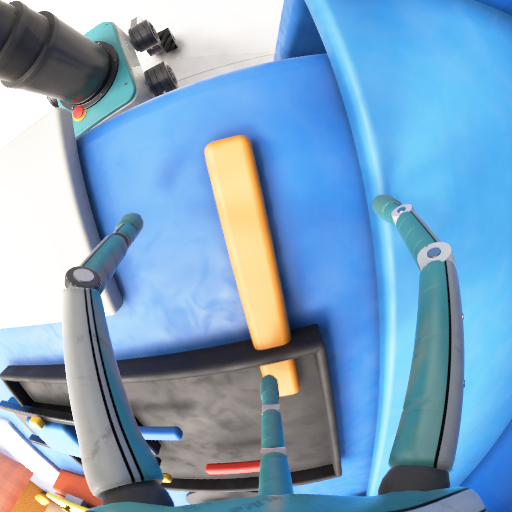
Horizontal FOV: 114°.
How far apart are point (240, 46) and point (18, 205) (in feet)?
3.124

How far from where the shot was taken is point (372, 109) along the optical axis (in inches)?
5.93

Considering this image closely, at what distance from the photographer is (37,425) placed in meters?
0.230

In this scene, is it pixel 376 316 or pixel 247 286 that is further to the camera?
pixel 376 316

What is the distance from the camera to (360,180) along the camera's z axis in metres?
0.196

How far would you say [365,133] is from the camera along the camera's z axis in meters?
0.160

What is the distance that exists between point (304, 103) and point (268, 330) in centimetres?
18.9

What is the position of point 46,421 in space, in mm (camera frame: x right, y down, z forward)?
(-333, 263, 252)

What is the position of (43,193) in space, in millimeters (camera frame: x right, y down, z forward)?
(-190, -56, 171)

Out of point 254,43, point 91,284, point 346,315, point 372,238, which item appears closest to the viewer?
point 91,284

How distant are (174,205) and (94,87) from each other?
0.511 meters

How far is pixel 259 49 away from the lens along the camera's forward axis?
0.752 metres

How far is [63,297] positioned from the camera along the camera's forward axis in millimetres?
70

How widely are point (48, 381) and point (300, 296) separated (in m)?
0.338

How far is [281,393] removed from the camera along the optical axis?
0.781 feet

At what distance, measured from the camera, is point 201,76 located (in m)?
0.786

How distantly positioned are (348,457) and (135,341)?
1.299 ft

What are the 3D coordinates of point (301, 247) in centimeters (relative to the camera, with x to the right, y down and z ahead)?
(3.8, -0.7, 21.4)

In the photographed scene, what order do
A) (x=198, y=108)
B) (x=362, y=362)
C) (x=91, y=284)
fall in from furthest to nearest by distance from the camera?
(x=362, y=362), (x=198, y=108), (x=91, y=284)

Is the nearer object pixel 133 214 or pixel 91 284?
pixel 91 284

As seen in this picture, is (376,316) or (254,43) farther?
(254,43)

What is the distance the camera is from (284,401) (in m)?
0.262

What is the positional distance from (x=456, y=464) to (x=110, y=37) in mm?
1404
